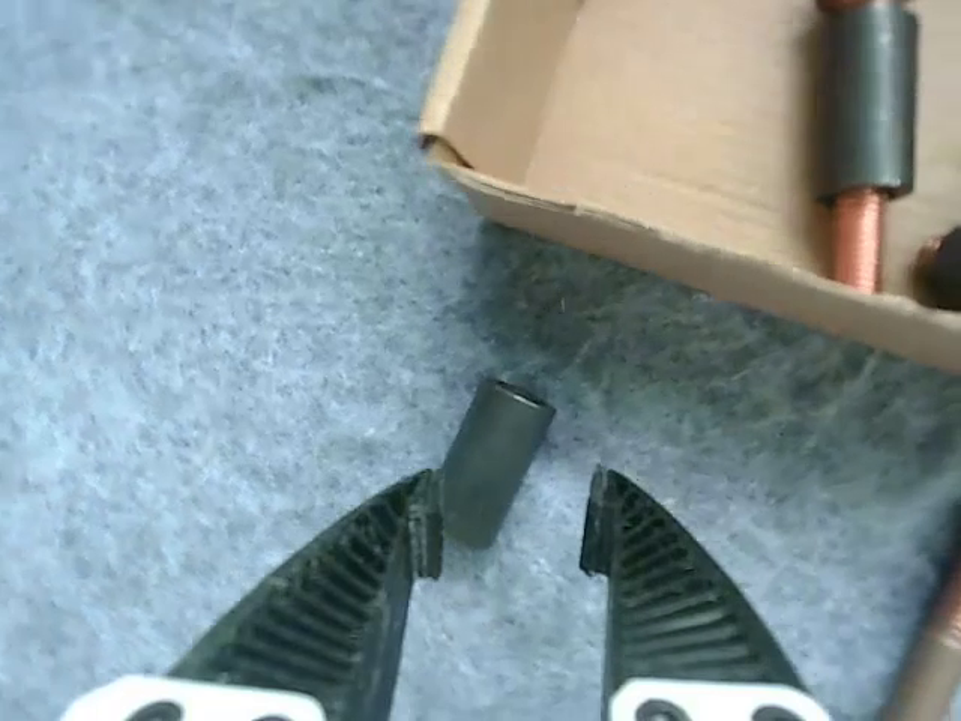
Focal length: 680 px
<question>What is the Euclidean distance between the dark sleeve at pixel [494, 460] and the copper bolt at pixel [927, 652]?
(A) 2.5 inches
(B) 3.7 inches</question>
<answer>B</answer>
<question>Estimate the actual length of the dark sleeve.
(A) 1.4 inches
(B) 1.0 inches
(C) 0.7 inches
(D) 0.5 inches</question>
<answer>A</answer>
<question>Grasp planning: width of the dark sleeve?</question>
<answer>0.7 inches</answer>
